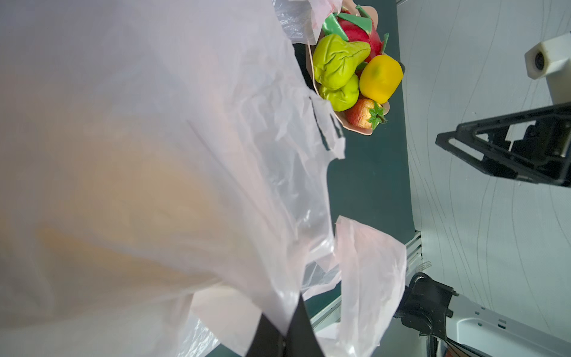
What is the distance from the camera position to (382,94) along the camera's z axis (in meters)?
0.32

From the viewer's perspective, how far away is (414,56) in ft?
2.04

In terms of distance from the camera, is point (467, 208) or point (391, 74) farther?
point (467, 208)

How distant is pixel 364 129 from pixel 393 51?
39.7 centimetres

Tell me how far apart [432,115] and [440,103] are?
33 mm

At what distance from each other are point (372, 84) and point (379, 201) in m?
0.29

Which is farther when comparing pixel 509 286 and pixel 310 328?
pixel 509 286

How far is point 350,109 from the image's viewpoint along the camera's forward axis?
1.172 feet

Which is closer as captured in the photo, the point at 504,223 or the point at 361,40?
the point at 361,40

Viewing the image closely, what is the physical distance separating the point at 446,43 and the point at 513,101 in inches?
8.70

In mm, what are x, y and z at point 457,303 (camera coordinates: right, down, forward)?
(320, 218, 385)

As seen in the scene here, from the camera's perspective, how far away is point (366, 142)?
0.48 metres

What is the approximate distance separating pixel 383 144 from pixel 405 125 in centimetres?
17.1

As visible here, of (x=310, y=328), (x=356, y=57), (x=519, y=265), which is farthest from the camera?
(x=519, y=265)

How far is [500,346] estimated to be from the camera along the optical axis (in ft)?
1.05

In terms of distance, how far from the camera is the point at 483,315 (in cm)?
35.0

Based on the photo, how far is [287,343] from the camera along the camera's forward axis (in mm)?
70

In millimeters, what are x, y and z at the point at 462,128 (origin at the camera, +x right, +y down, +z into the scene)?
(235, -63, 270)

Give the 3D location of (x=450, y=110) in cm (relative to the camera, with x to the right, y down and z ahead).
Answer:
(47.2, -18.3, 57.9)

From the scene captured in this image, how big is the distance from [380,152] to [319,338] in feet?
1.52

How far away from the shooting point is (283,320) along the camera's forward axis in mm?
72

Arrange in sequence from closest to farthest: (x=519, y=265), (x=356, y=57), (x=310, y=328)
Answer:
(x=310, y=328) → (x=356, y=57) → (x=519, y=265)

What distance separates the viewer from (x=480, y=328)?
340 mm
